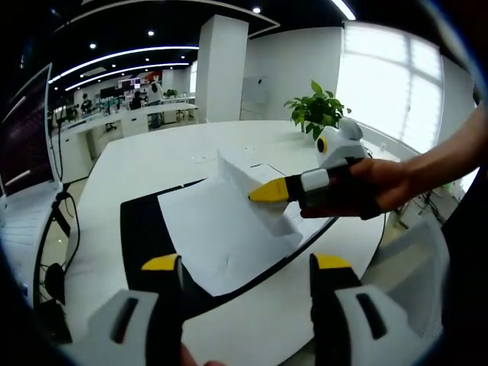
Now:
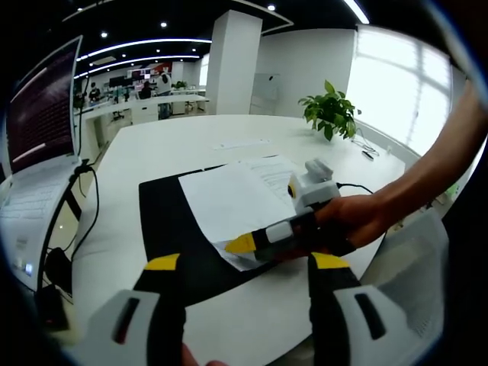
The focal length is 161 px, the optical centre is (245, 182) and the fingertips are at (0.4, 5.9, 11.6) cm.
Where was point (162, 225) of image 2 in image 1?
[141, 246]
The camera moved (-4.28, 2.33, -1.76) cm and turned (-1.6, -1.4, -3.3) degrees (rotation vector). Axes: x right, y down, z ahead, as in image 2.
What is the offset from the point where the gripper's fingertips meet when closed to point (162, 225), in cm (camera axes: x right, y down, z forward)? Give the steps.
Same point in image 1: (141, 246)
Lens distortion: too large to triangulate
Depth by eye ≈ 26.6 cm
Right of the camera ≈ -15.7 cm
Down from the camera ≈ 8.0 cm
From the fingertips = (right, down, depth) − fingertips = (-15.7, 8.0, 26.6) − (0.4, 5.9, 11.6) = (-16.1, 2.1, 15.0) cm
Between the fingers? no
